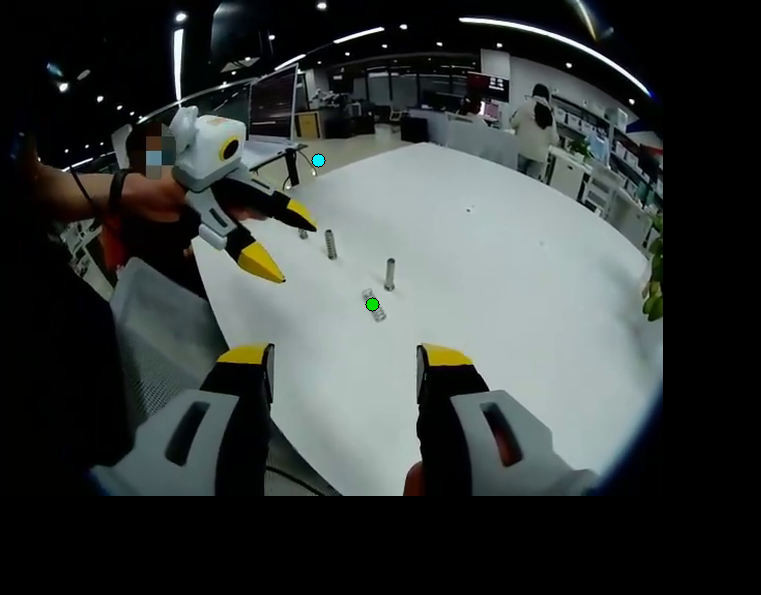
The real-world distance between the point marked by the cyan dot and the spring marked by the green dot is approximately 3.5 m.
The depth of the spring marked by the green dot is 0.3 m.
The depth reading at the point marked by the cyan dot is 3.4 m.
